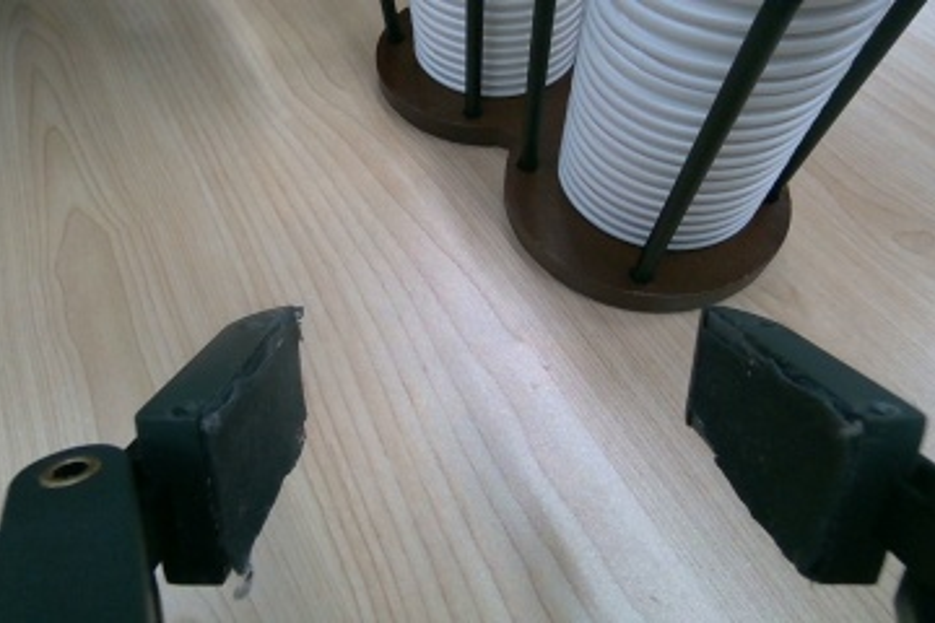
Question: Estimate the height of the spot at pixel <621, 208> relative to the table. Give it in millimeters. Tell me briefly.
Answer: Its height is 27 millimeters.

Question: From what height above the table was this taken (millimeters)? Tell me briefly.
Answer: The camera is at 175 millimeters.

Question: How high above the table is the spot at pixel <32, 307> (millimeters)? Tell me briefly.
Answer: Its height is 0 millimeters.

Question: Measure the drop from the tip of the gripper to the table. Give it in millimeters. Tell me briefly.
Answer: The tips are 74 millimeters up.

